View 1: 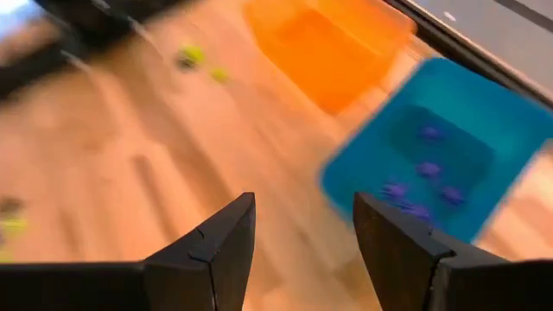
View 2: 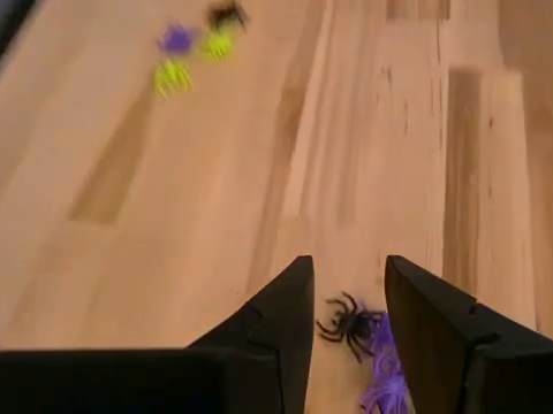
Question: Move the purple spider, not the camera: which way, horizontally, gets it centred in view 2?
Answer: right

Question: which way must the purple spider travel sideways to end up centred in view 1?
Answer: left

